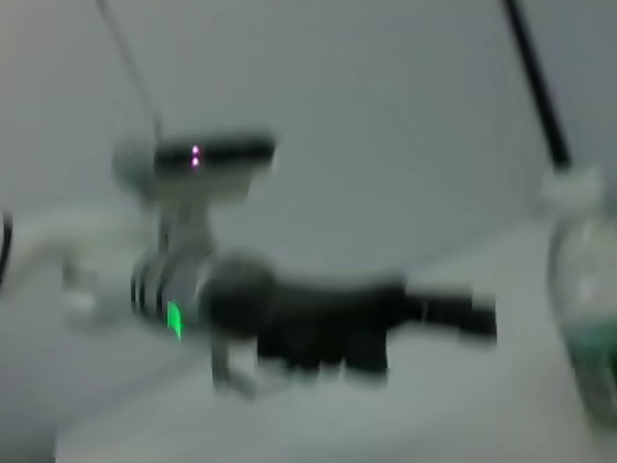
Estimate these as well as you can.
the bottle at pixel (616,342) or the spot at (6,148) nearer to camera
bottle at pixel (616,342)
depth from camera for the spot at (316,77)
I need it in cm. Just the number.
88.6
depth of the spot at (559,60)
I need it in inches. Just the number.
35.3
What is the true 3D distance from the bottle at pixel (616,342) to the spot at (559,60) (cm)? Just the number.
51.4
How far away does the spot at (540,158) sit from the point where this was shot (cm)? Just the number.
98.0
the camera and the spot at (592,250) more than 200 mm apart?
Yes
